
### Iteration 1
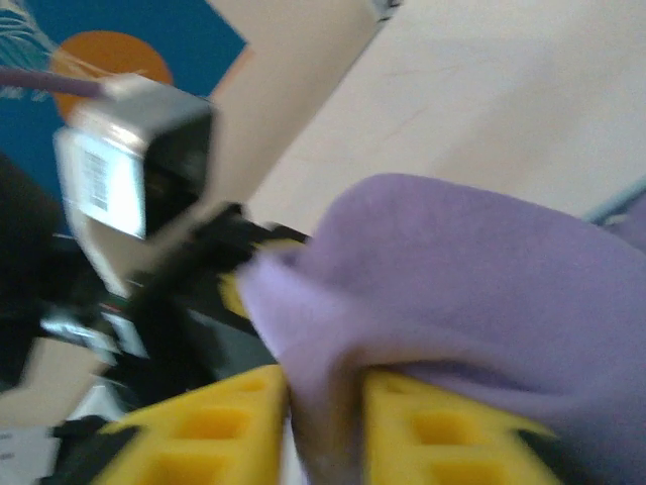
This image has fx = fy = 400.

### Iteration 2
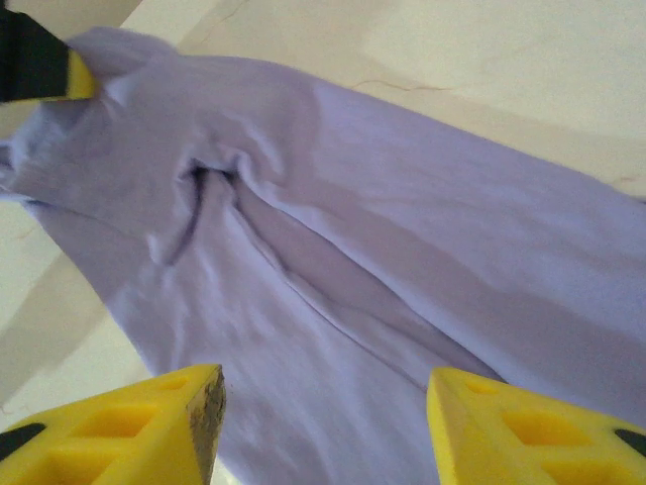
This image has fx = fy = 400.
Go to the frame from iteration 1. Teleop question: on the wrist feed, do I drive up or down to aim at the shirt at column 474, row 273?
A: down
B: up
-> B
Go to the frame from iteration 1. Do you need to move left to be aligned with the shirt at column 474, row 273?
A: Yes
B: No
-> B
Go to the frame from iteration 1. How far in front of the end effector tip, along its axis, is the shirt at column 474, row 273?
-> 25mm
